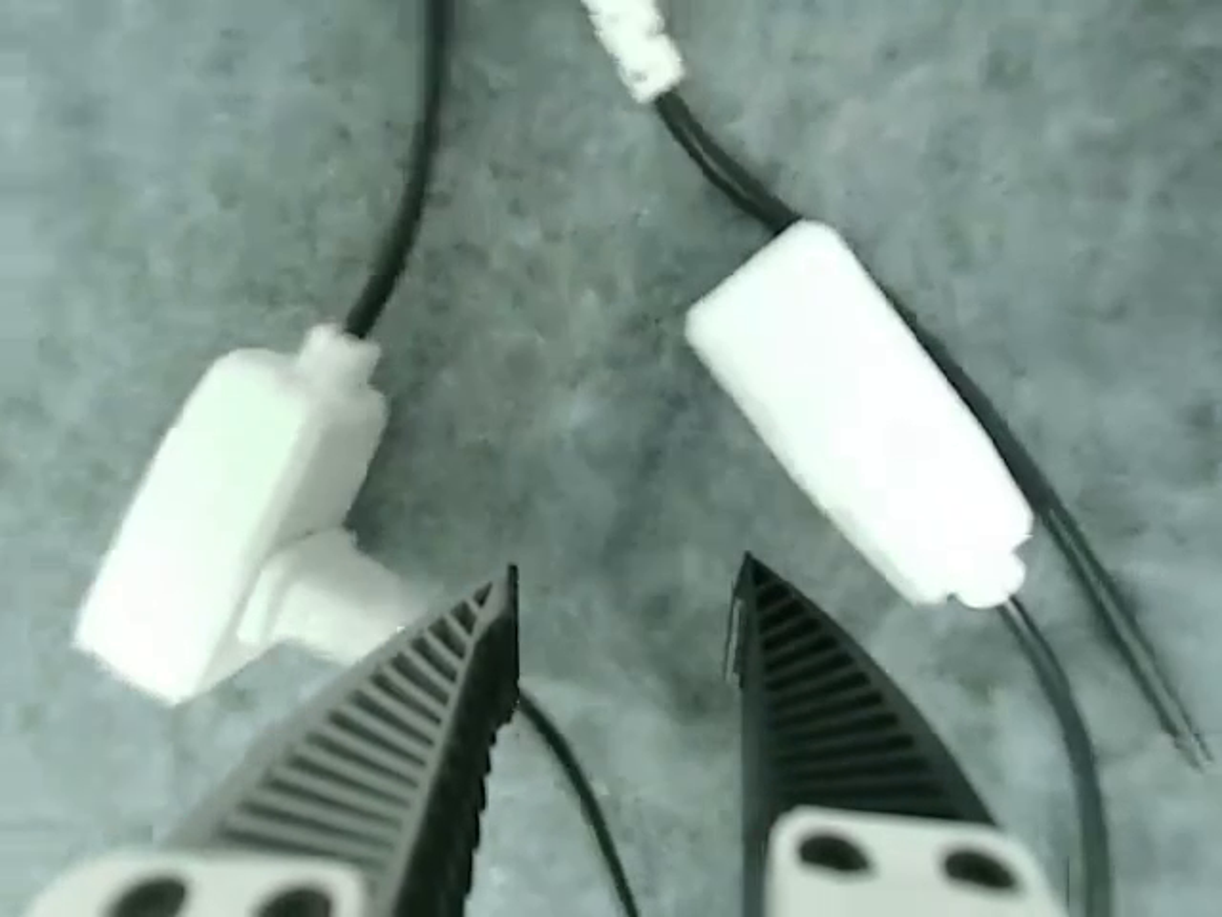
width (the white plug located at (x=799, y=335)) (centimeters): 2
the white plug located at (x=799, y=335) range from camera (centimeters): 11
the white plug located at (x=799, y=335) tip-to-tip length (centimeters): 6
